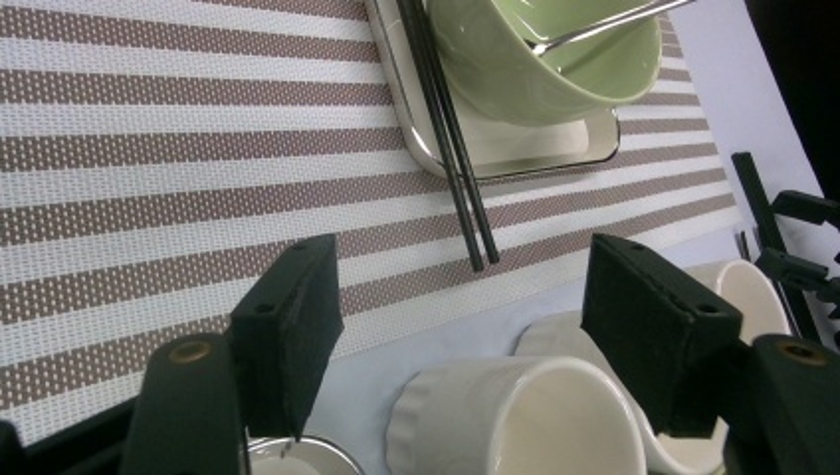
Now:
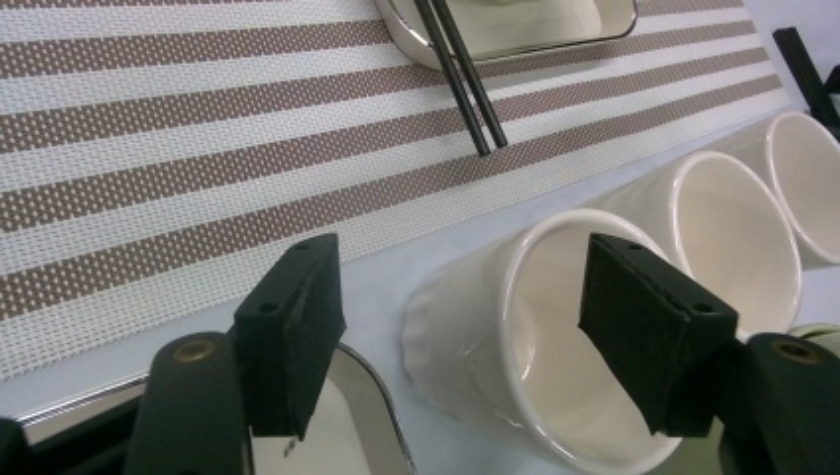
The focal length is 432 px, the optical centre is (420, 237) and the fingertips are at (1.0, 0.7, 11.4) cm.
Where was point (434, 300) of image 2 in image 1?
[423, 410]
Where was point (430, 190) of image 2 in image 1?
[425, 291]
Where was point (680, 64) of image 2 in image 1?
[652, 180]
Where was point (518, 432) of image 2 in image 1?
out of view
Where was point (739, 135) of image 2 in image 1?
[699, 271]
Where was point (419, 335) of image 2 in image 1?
[405, 439]
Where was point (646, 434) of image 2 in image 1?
out of view
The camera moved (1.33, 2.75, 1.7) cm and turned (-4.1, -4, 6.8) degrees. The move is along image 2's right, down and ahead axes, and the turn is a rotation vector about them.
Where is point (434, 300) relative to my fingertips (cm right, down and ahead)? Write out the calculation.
In image 1: (423, 410)
Lens distortion: small
Corrected for the turn = (423, 410) rotated by (4.1, 4, -6.8) degrees = (471, 373)
Shift in y = 373 - 300 = 73 px
Pixels from centre = 373 - 237 = 136 px
Depth = (focal length · move down - pixels from centre · move ahead) / shift = (432 · 2.75 - 136 · 1.7) / 73 = (1188 - 231.2) / 73 = 956.8 / 73 = 13.1 cm
Right of the camera = (x - centre x) · depth / focal length = (434 - 420) · 13.1 / 432 = 0.4 cm
Down from the camera = (y - centre y) · depth / focal length = (300 - 237) · 13.1 / 432 = 1.9 cm
Offset = (right, down, depth) - fingertips = (0.4, 1.9, 13.1) - (1.0, 0.7, 11.4) = (-0.6, 1.2, 1.7) cm
Between the fingers? maybe
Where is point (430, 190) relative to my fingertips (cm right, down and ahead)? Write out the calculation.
In image 1: (425, 291)
Lens distortion: small
Corrected for the turn = (425, 291) rotated by (4.1, 4, -6.8) degrees = (460, 257)
Shift in y = 257 - 190 = 67 px
Pixels from centre = 257 - 237 = 20 px
Depth = (focal length · move down - pixels from centre · move ahead) / shift = (432 · 2.75 - 20 · 1.7) / 67 = (1188 - 34) / 67 = 1154 / 67 = 17.2 cm
Right of the camera = (x - centre x) · depth / focal length = (430 - 420) · 17.2 / 432 = 0.4 cm
Down from the camera = (y - centre y) · depth / focal length = (190 - 237) · 17.2 / 432 = -1.9 cm
Offset = (right, down, depth) - fingertips = (0.4, -1.9, 17.2) - (1.0, 0.7, 11.4) = (-0.6, -2.6, 5.8) cm
Between the fingers? no
